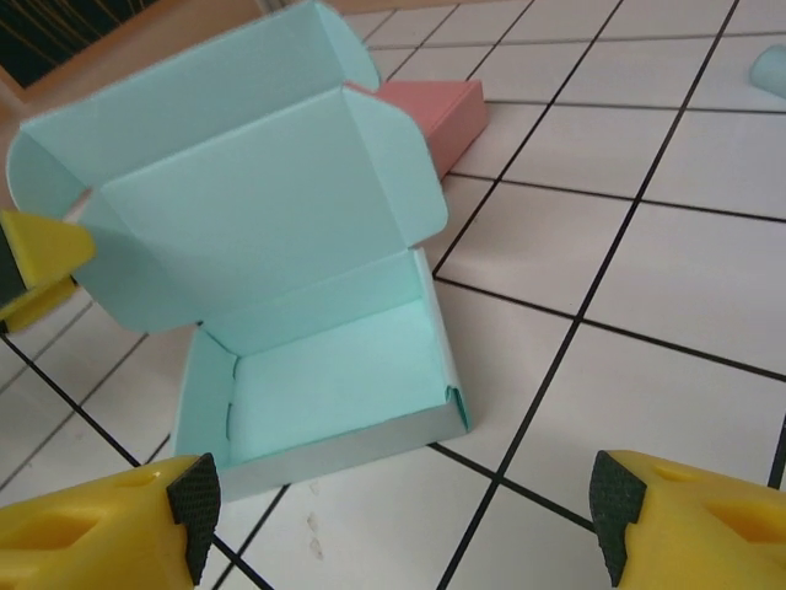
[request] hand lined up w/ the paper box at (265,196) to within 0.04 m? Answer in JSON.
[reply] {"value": false}
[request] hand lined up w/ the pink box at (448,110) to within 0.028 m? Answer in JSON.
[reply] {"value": false}
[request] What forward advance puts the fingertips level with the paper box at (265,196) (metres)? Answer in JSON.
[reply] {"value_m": 0.178}
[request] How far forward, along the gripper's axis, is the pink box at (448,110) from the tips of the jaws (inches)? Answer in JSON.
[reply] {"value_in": 12.9}
